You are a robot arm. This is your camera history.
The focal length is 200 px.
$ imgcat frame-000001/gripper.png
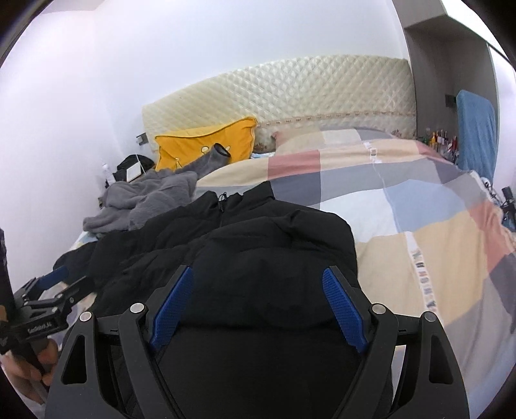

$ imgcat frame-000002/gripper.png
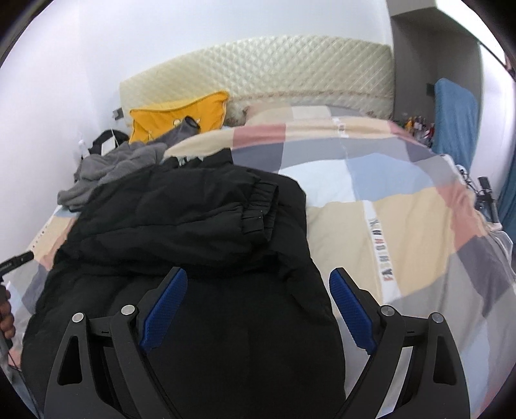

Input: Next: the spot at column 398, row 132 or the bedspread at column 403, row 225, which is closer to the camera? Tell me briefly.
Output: The bedspread at column 403, row 225 is closer.
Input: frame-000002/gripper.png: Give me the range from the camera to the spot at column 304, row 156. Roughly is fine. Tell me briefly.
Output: It's about 0.52 m away.
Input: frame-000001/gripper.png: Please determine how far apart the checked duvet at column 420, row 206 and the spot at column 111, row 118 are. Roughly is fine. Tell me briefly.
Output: Just about 2.01 m.
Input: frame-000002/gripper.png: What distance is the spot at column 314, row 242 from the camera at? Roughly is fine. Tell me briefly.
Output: I'd estimate 0.32 m.
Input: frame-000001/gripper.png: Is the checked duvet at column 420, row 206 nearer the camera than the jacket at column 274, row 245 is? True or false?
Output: false
